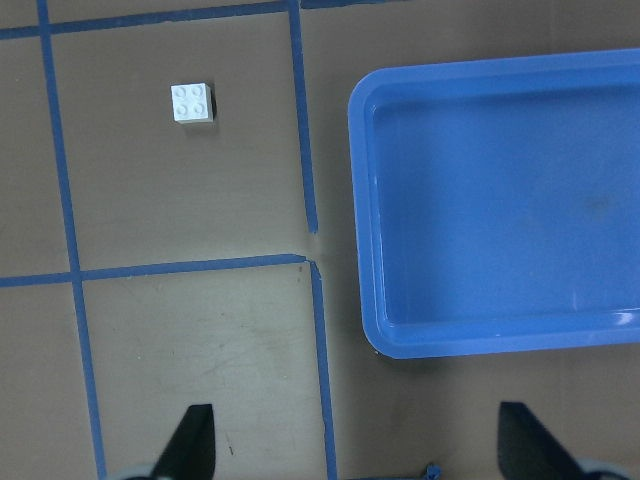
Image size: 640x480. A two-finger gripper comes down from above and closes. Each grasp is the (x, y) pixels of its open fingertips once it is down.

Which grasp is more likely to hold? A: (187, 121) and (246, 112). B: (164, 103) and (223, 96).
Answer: B

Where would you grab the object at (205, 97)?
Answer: [[166, 107], [223, 103]]

